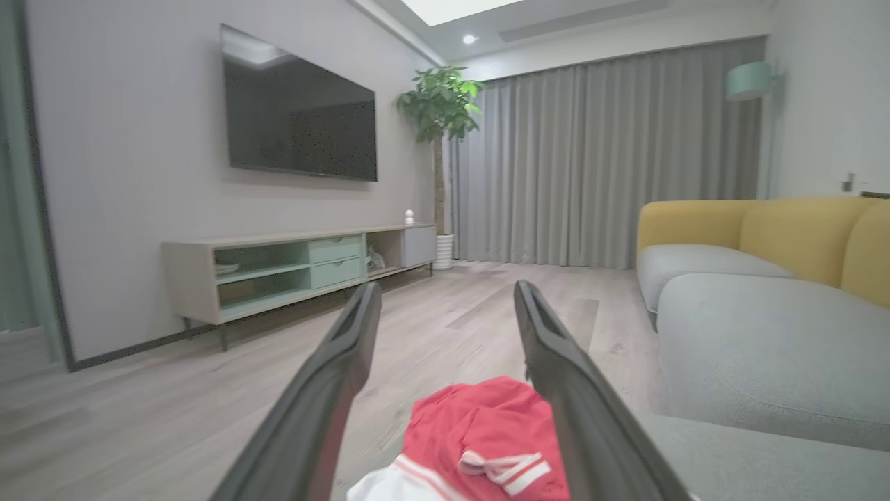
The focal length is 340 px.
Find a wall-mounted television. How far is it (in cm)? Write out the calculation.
Location: (299, 126)
Edges: (292, 173), (303, 59)
Size in the image = √((303 − 292)² + (173 − 59)²) = 115 px
Physical size ≈ 72.9 cm
Depth = focal length × physical size / size in the image = 340 × 72.9 / 115 = 215.5 cm
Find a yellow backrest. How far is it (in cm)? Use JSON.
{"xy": [765, 230], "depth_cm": 187.6}
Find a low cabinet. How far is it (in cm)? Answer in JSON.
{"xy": [293, 264], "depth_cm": 195.4}
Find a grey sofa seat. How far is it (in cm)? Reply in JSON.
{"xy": [765, 458], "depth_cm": 33.1}
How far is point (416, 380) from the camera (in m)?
1.29
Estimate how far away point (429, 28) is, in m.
3.25
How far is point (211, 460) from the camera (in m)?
0.88
